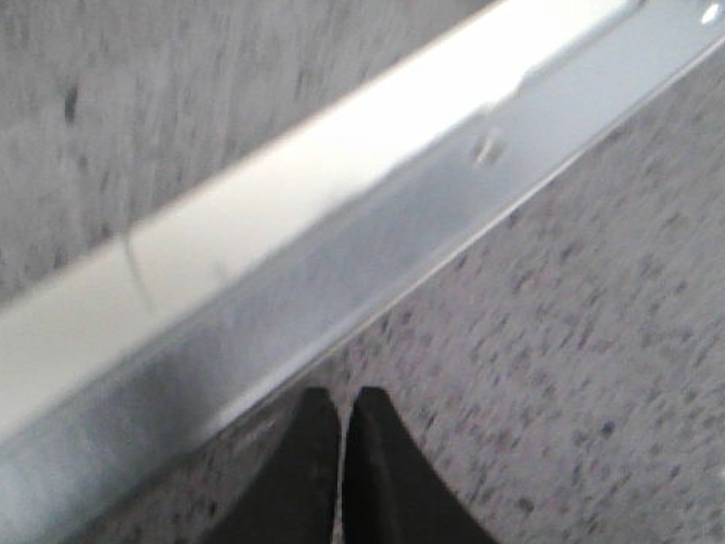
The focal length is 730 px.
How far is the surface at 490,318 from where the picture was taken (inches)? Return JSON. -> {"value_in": 7.0}
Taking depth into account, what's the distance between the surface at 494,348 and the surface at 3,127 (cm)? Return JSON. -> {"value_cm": 13.0}
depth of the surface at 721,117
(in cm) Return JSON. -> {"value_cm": 21.1}
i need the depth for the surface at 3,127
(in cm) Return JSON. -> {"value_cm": 17.5}
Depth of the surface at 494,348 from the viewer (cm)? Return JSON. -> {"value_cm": 17.6}
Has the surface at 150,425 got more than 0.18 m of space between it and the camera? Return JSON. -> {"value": false}
